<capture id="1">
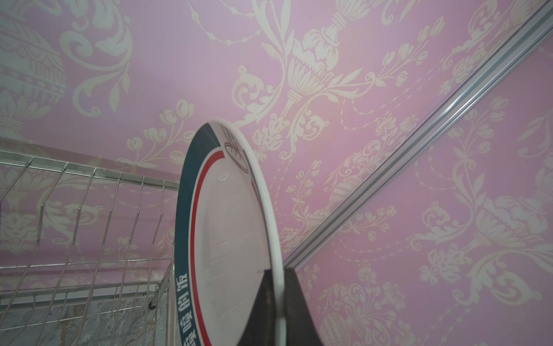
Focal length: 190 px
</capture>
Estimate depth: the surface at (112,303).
around 39.5 cm
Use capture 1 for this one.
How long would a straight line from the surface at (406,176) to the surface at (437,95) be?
around 17.3 cm
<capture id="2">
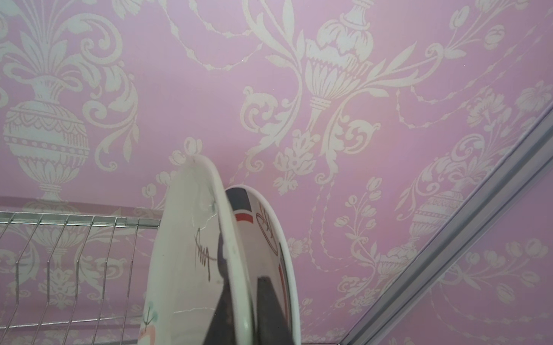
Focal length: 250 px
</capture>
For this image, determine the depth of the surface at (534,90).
around 35.7 cm
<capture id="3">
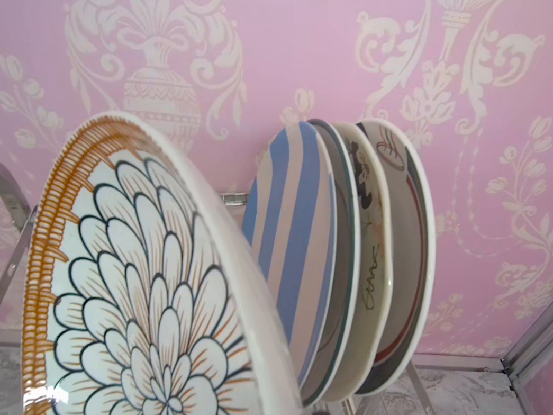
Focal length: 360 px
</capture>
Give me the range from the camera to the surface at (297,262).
around 21.8 cm
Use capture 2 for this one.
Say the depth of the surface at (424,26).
around 27.5 cm
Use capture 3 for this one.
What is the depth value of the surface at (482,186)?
around 43.0 cm
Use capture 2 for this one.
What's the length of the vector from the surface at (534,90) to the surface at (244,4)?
around 38.2 cm
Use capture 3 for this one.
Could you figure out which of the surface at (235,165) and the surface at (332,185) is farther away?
the surface at (235,165)
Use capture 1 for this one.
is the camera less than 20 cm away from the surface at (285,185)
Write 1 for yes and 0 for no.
0
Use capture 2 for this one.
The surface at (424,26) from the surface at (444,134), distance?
around 14.8 cm
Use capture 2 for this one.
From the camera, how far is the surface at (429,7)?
around 26.5 cm
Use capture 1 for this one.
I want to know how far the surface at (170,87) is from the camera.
around 23.6 cm
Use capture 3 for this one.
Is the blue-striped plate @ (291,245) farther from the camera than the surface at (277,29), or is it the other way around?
the surface at (277,29)
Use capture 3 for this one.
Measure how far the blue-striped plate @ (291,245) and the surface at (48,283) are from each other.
around 13.8 cm
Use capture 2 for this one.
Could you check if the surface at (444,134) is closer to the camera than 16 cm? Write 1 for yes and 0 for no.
0
